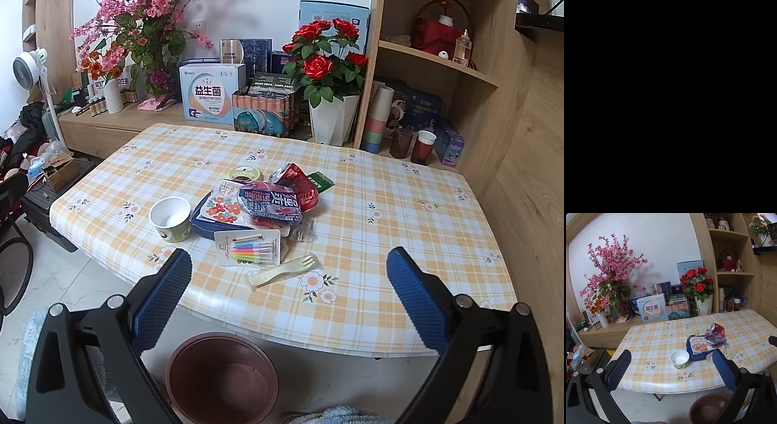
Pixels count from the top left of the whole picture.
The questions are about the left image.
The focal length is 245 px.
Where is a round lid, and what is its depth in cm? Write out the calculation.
Location: (244, 174)
Opposite edges: (227, 173), (261, 173)
Apparent size = 261 - 227 = 34 px
Actual size ≈ 8.4 cm
Depth = focal length * actual size / apparent size = 245 * 8.4 / 34 = 60.5 cm
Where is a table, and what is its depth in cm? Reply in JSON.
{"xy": [389, 214], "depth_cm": 53.1}
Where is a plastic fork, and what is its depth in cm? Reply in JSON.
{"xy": [284, 272], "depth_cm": 38.7}
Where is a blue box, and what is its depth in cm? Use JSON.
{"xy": [211, 220], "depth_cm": 41.5}
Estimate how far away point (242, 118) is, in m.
0.824
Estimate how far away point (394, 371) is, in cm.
59.9
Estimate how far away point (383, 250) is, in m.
0.447
